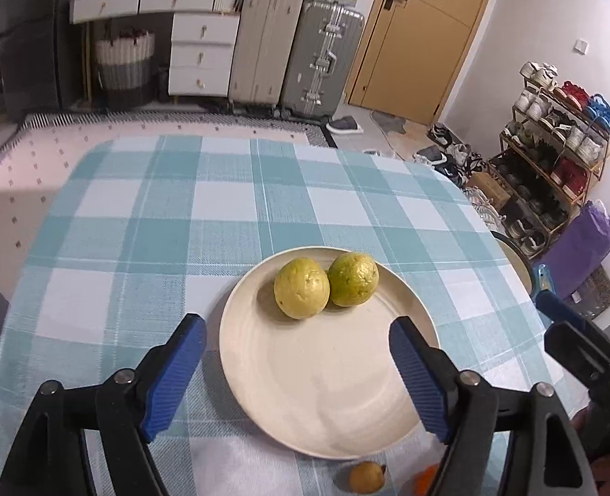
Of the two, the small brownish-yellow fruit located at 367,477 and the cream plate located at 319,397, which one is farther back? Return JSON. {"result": "cream plate"}
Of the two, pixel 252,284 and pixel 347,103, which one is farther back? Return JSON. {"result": "pixel 347,103"}
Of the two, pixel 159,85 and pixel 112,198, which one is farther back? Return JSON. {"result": "pixel 159,85"}
